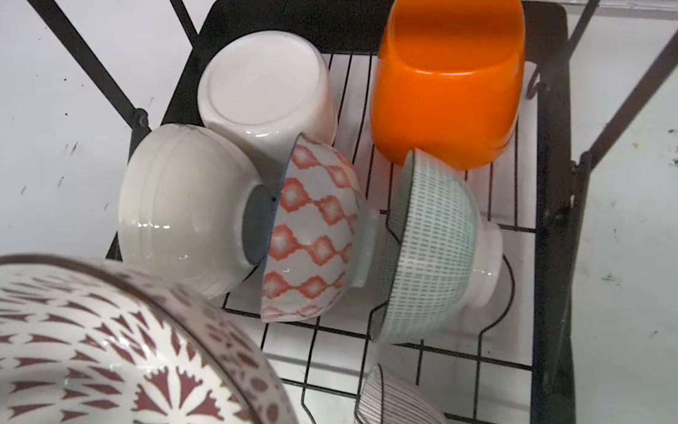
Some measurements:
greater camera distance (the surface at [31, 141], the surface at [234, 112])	surface at [31, 141]
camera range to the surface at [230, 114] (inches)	11.8
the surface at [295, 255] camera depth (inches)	8.3
